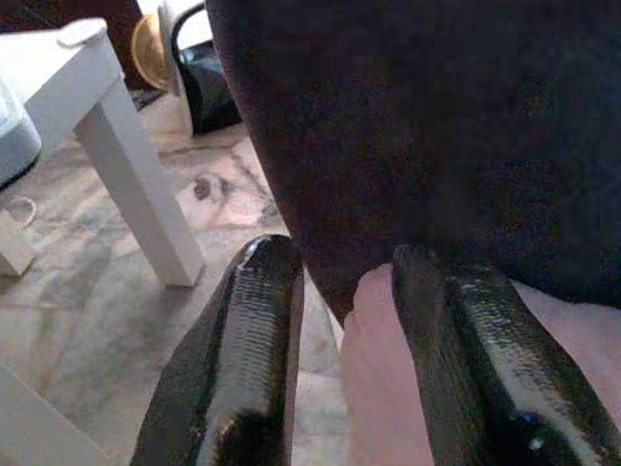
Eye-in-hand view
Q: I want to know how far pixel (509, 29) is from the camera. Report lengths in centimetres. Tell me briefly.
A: The estimated depth of pixel (509, 29) from the camera is 21.6 cm.
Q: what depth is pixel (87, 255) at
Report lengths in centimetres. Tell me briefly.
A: Pixel (87, 255) sits 86.8 cm from the camera.
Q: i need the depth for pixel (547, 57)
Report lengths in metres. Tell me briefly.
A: Along the camera's viewing axis, pixel (547, 57) is 0.223 m out.
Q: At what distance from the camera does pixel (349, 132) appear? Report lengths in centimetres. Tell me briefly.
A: The depth of pixel (349, 132) is 28.4 cm.
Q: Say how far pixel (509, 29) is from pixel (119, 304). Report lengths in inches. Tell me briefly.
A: The segment joining pixel (509, 29) and pixel (119, 304) has a length of 28.2 in.
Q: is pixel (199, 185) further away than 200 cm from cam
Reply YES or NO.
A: NO
